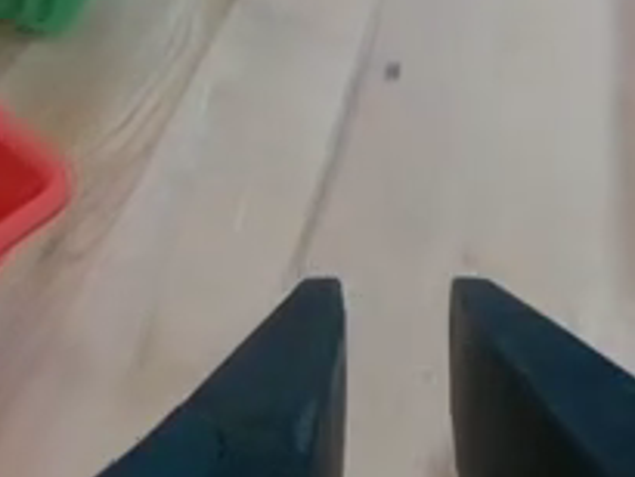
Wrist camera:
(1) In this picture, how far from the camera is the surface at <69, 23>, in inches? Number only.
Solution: 10.6
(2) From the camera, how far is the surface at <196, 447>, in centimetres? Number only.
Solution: 6.9
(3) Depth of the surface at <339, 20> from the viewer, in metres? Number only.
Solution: 0.332
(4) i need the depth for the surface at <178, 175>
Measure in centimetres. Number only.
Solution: 25.9
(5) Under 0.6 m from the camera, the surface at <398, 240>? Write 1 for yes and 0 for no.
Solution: 1
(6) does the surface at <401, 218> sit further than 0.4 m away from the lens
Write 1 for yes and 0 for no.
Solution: 0
